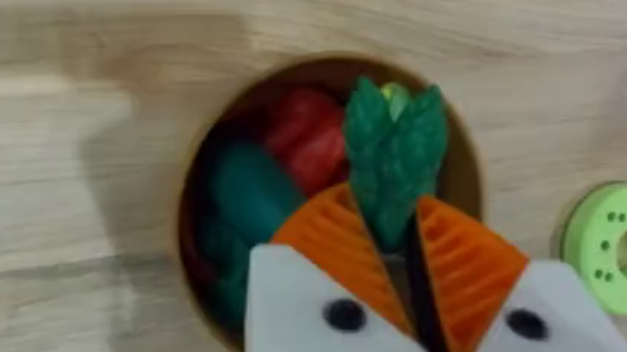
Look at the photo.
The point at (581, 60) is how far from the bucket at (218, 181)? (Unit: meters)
0.288 m.
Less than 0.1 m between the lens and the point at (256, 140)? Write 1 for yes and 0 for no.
0
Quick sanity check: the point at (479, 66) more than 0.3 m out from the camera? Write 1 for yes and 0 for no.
1
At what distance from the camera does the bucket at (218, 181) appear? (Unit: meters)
0.216 m.
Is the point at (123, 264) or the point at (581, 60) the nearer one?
The point at (123, 264).
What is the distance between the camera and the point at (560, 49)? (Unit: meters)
0.384 m.
